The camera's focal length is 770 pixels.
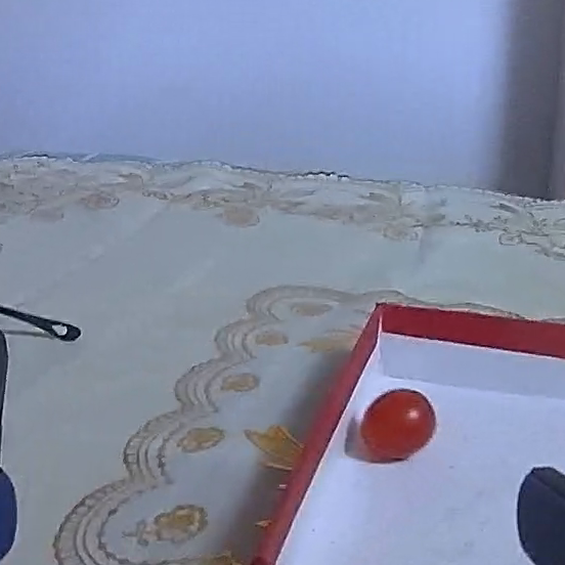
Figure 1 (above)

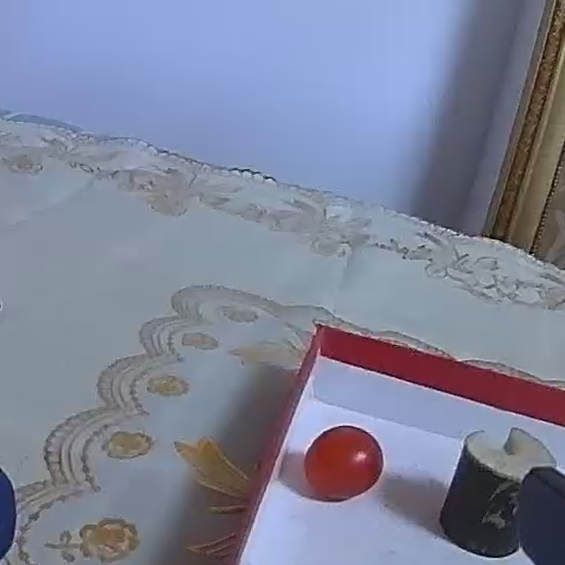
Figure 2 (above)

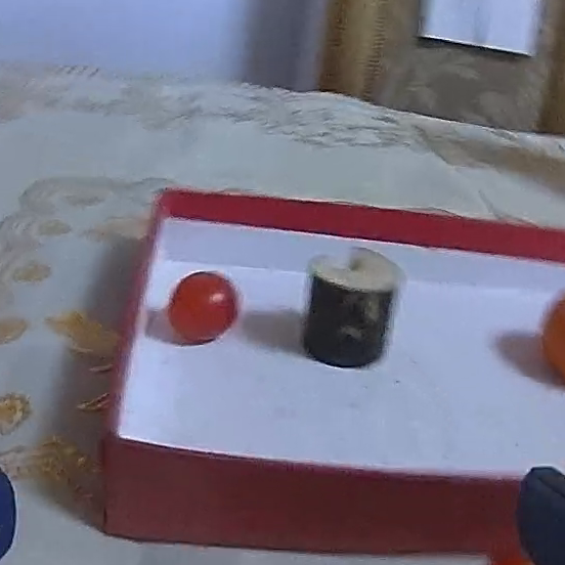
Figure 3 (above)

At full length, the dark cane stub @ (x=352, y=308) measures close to 4.7cm.
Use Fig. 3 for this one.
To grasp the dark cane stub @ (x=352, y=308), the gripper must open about 3.2cm.
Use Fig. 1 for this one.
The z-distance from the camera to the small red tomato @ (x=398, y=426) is 27.1cm.
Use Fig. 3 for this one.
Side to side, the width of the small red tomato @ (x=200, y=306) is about 2.9cm.
